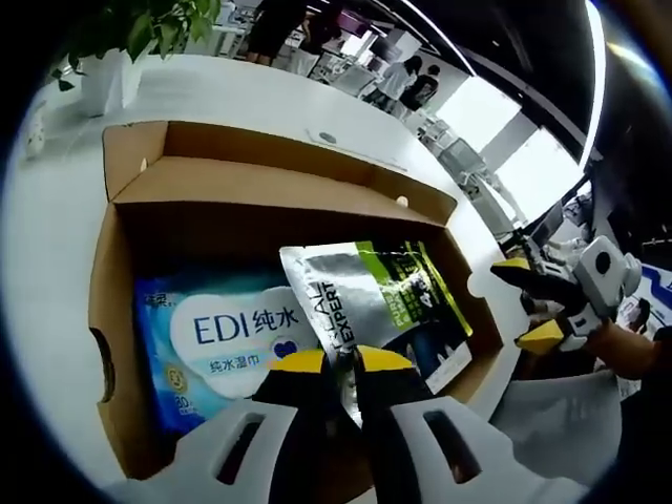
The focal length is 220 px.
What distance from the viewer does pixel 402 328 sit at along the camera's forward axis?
14.6cm

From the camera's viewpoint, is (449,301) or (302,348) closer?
(302,348)

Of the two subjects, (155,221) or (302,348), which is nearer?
(155,221)

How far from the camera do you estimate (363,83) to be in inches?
79.69

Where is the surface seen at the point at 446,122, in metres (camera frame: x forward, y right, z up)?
(4.496, 2.607, 3.236)

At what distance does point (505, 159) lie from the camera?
3.731 metres

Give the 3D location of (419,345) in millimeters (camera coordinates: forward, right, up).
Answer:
(147, 56, -71)

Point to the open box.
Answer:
(105, 294)

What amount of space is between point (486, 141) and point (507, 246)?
15.550ft

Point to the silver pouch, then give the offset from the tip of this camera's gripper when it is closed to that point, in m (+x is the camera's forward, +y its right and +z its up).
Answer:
(379,294), offset (0.026, 0.027, 0.020)

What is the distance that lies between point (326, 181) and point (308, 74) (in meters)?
2.949

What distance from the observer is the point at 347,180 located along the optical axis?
0.315 m

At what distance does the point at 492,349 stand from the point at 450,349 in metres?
0.065

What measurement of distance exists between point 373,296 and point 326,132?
0.413 meters

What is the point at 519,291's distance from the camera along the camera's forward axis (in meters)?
0.608

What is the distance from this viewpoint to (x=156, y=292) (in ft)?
0.343

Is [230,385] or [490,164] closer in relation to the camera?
[230,385]

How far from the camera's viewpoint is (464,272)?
0.697ft

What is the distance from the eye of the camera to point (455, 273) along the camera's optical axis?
0.220 metres
